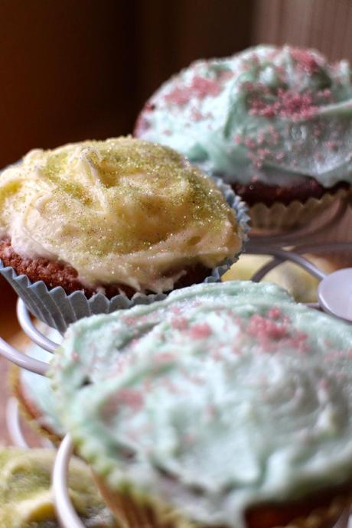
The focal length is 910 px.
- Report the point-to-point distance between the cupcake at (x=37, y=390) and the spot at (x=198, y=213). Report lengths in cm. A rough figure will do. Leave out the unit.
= 8
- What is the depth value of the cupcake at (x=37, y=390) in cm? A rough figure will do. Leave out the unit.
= 28
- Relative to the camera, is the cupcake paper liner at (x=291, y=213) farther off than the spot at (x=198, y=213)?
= yes
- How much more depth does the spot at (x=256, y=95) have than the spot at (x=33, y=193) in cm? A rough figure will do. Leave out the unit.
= 5
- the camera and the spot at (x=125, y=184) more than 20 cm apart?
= yes
